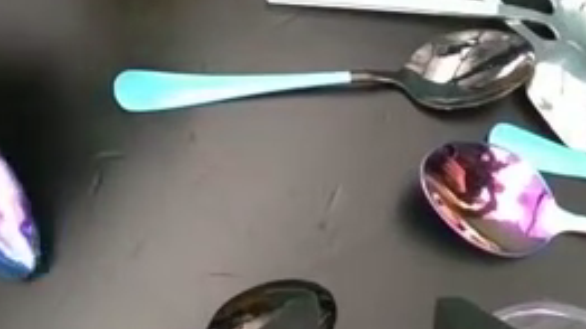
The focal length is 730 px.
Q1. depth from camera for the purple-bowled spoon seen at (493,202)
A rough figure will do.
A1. Approximately 0.27 metres

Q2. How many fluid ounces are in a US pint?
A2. A US pint contains 16 US fluid ounces.

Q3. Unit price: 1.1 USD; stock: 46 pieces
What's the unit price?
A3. 1.1 USD

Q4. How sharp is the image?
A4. Somewhat soft and blurry

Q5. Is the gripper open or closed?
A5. It looks open

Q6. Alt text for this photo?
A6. Shiny, colourful spoons and other items lie spread out on a dark, scuffed surface.

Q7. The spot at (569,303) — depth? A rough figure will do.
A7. Approximately 0.28 metres

